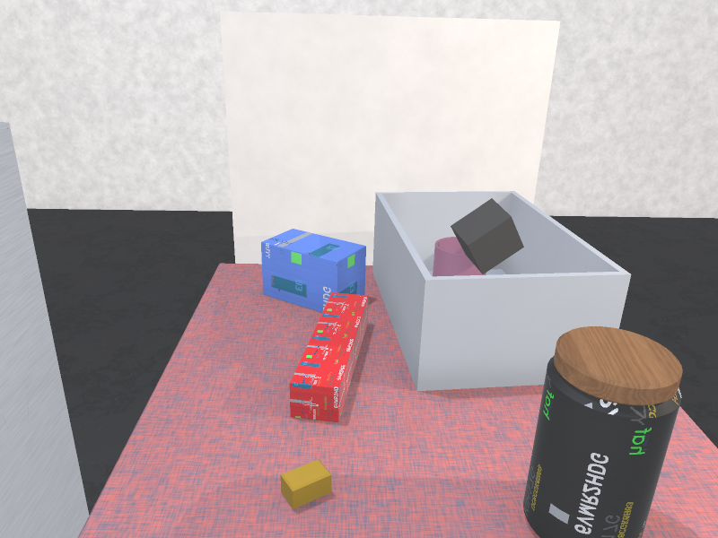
1. Where along the depth axis is the box @ (311, 268), counting from the camera in centimetres?
70.8 cm
2. Say how far the point at (667, 429) is from the box @ (311, 268). Give it in centimetres.
44.3 cm
3. Is the block @ (487, 236) out past 42 cm from the camera? Return a boolean.
True
4. What's the distance to the point at (353, 81) from the camera position in centimetres?
94.0 cm
